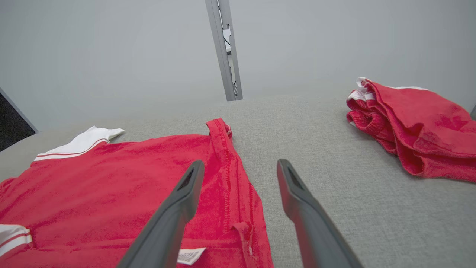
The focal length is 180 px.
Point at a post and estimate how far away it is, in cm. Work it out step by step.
Location: (223, 48)
Edge pixels: (216, 51), (235, 47)
Size in pixels = sqrt((235 - 216)**2 + (51 - 47)**2) = 19 px
Real size ~ 7.2 cm
Depth = focal length * real size / size in pixels = 180 * 7.2 / 19 = 68.2 cm
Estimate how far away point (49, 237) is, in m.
0.197
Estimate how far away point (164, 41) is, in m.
0.657
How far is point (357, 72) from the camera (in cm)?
68.3
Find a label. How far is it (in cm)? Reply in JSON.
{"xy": [190, 256], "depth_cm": 14.2}
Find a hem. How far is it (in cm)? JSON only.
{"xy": [227, 167], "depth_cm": 22.4}
